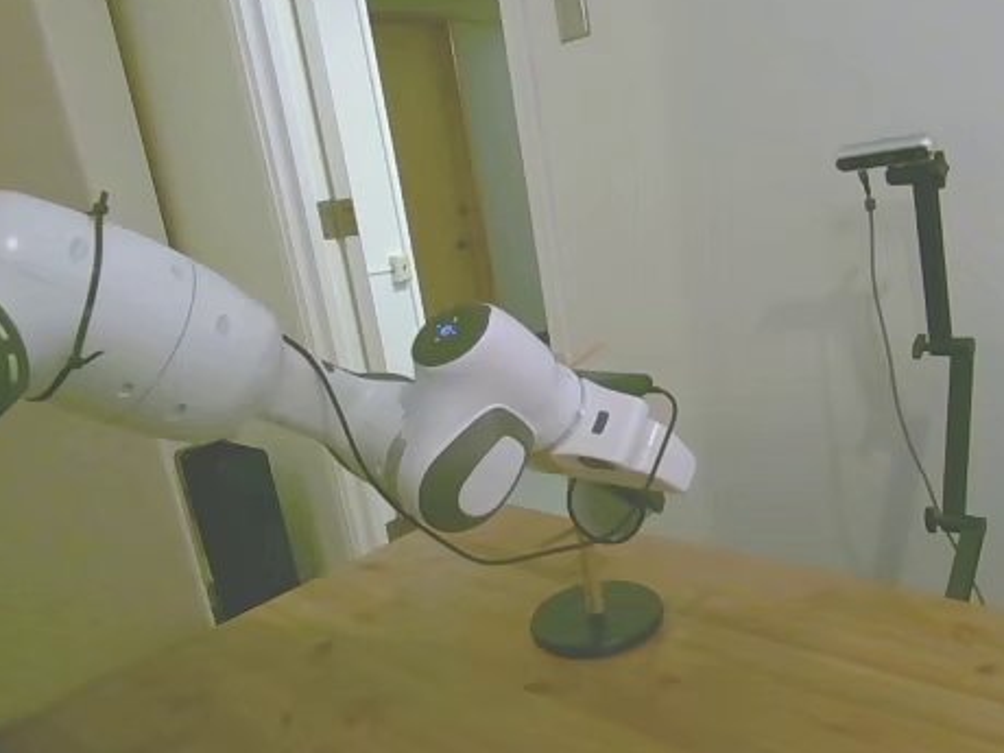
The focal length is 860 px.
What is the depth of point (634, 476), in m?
0.784
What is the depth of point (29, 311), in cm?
43.0
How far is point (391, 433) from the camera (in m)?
0.688
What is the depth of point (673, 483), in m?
0.762
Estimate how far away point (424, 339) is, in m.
0.669
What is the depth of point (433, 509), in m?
0.658
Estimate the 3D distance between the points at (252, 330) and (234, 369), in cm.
2.7
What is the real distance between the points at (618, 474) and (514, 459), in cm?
14.4
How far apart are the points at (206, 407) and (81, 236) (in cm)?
11.1
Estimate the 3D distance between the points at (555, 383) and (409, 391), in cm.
12.7
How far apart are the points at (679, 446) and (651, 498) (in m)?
0.123
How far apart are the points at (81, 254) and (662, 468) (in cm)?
46.1
